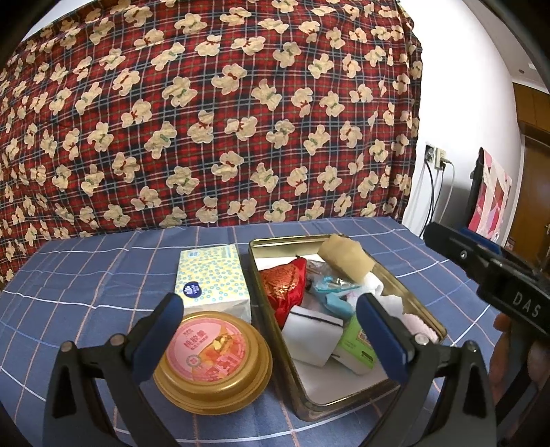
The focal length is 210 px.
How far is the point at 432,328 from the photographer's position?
0.192 metres

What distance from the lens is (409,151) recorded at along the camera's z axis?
54.2 cm

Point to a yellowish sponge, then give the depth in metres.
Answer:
(345, 258), 0.257 metres

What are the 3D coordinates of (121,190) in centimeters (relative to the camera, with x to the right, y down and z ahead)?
(-35.2, -10.7, 40.3)

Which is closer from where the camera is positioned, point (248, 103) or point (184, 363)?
point (184, 363)

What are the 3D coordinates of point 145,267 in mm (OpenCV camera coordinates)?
(-236, 62, 348)

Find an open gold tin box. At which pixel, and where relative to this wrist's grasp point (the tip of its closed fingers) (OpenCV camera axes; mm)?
[404,295], offset (198, 53, 120)

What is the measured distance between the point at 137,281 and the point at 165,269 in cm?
6.0

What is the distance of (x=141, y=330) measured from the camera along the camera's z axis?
6.9 centimetres

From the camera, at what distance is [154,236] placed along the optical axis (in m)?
0.455

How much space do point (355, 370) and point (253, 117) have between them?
0.501 meters

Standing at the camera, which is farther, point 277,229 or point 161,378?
point 277,229

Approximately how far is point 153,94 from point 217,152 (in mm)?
210

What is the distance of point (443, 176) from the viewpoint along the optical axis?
2.134ft

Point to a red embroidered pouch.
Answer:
(285,285)

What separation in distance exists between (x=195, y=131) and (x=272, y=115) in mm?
183

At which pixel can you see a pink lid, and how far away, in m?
[213, 358], 0.158 m

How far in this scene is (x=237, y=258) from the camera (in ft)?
1.010

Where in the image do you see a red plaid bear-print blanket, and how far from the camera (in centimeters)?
(223, 120), 41.0 centimeters

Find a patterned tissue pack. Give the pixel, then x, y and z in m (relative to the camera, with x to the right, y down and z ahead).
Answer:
(213, 282), at (-0.069, 0.058, 0.250)

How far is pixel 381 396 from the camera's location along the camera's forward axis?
15.1 centimetres

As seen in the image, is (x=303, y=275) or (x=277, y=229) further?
(x=277, y=229)

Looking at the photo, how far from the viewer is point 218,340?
17.6 cm
